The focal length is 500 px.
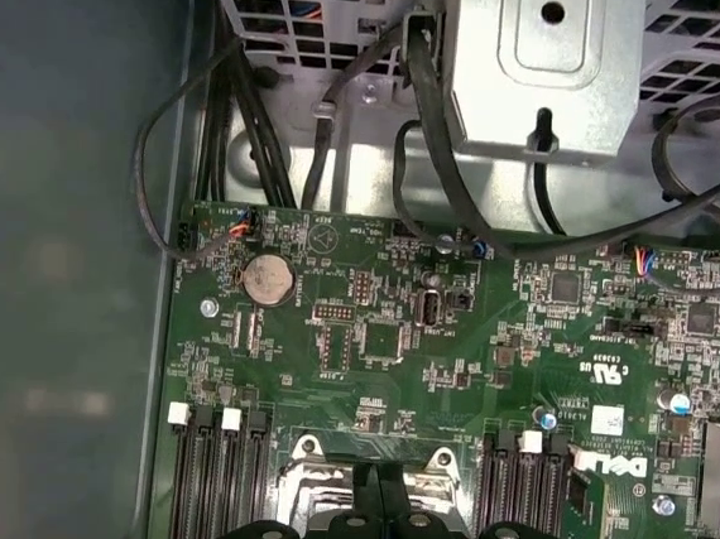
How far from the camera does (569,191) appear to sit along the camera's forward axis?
0.226 m

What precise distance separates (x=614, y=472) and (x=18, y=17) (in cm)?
24.9

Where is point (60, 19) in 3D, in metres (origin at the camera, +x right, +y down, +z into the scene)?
(-0.073, -0.061, 0.119)

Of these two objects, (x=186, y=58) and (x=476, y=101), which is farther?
(x=186, y=58)

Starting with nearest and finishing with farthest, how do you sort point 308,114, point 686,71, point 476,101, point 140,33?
point 476,101 < point 140,33 < point 686,71 < point 308,114

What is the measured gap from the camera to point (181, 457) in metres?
0.198

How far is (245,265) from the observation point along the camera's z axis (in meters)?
0.203

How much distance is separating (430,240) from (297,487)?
11.1 cm

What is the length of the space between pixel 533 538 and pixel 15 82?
14.8 centimetres

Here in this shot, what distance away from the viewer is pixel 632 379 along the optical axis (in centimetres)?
21.0

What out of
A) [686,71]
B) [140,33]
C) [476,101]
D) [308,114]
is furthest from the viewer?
[308,114]

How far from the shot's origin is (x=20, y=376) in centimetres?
11.7

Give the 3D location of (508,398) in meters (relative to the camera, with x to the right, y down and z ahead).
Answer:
(0.062, 0.054, 0.208)

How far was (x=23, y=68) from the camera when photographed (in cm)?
10.8

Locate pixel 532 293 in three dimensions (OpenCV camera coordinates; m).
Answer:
(0.072, 0.010, 0.211)

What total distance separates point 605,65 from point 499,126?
0.032m

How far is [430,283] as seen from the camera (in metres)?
0.198

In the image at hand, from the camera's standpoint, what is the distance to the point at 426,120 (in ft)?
0.460

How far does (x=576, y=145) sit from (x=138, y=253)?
14.6 centimetres

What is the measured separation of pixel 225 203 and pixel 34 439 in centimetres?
11.4

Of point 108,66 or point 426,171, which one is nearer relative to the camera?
point 108,66

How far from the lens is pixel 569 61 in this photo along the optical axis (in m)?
0.130
